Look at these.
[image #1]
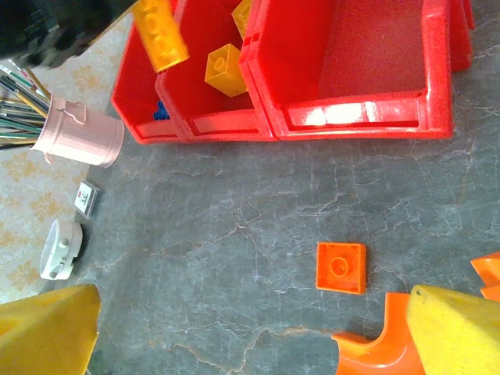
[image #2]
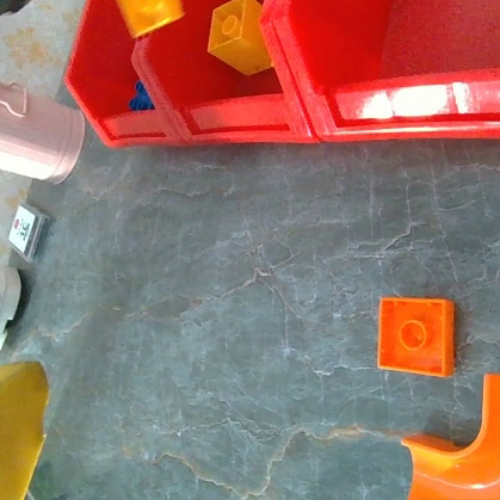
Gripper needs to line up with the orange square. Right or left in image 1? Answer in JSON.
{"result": "right"}

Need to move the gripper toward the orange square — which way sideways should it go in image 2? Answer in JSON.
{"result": "right"}

